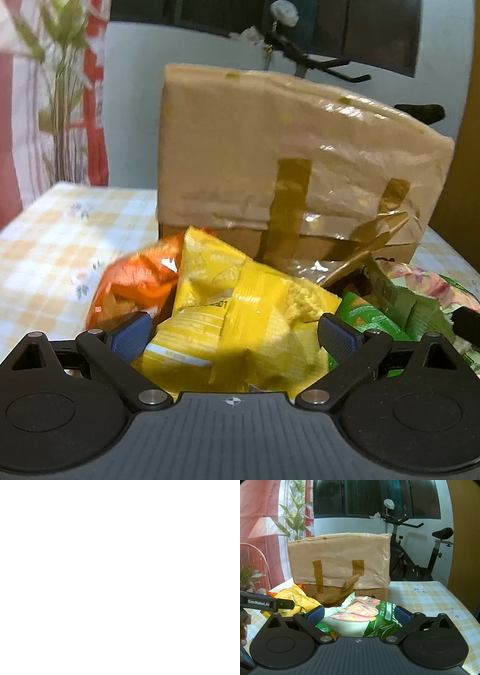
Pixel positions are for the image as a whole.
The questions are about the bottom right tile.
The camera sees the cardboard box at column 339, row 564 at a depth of 0.27 m.
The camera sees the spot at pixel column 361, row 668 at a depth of 0.04 m.
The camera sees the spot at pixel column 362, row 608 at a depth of 0.19 m.
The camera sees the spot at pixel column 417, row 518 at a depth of 1.23 m.
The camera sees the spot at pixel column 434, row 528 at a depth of 1.00 m.
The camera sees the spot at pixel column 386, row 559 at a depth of 0.24 m.
